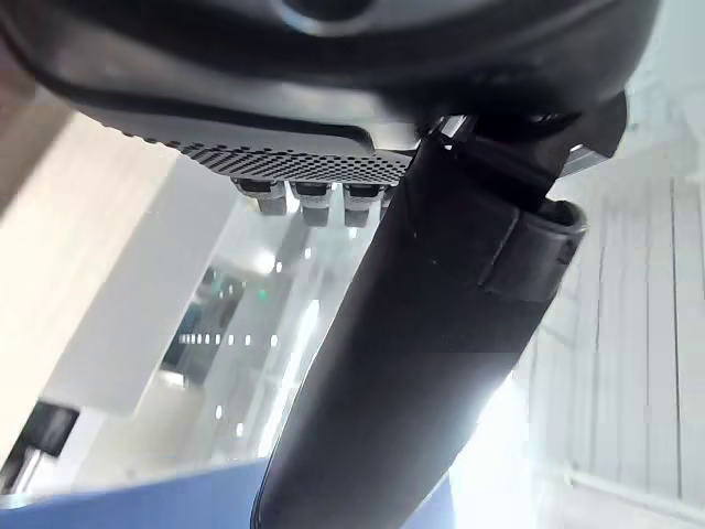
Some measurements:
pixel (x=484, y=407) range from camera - 0.057 meters
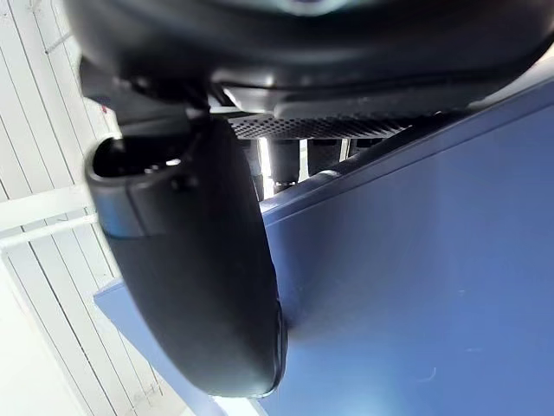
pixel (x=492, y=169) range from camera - 0.070 meters
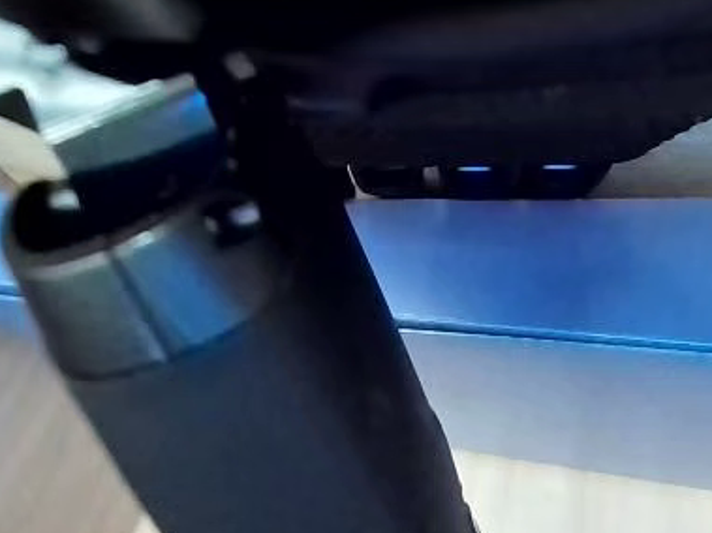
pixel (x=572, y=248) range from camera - 0.124 meters
